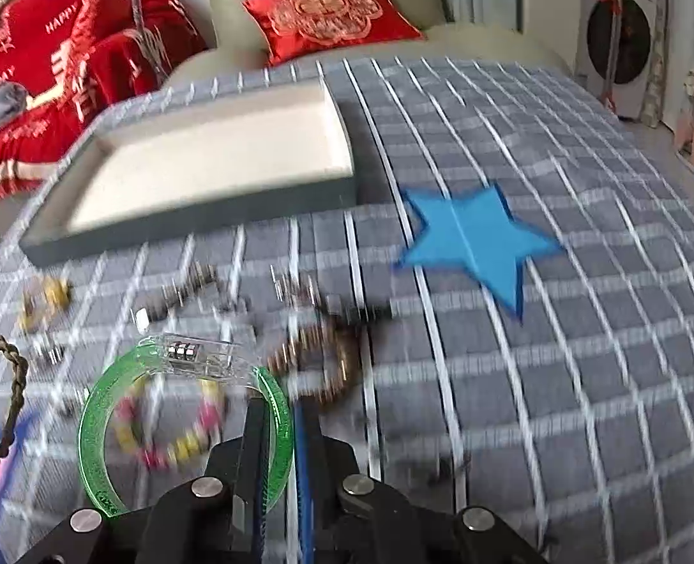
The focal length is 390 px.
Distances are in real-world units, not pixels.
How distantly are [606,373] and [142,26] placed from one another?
1099mm

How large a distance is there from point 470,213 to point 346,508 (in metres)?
0.246

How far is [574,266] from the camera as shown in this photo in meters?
0.240

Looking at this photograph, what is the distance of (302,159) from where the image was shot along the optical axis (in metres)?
0.335

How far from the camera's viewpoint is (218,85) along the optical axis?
0.514 meters

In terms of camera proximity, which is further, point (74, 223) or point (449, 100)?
point (449, 100)

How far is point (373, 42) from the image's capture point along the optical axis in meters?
0.856

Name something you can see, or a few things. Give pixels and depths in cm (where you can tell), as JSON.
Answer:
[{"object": "blue star", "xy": [474, 240], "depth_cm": 25.9}, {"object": "green translucent bangle", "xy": [110, 419]}, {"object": "brown bead bracelet", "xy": [320, 361]}]

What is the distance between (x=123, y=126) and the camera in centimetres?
39.1

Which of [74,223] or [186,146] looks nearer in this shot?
[74,223]

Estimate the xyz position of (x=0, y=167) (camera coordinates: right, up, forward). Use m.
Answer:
(-1.039, 0.394, 0.825)

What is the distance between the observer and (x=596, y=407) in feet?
0.571

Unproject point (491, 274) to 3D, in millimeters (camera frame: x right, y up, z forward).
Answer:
(93, 6, 238)

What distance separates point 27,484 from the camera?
0.150 meters

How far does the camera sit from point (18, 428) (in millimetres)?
173

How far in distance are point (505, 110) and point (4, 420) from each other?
551mm

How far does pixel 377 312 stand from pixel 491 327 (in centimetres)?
6.7

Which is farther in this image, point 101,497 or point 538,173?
point 538,173
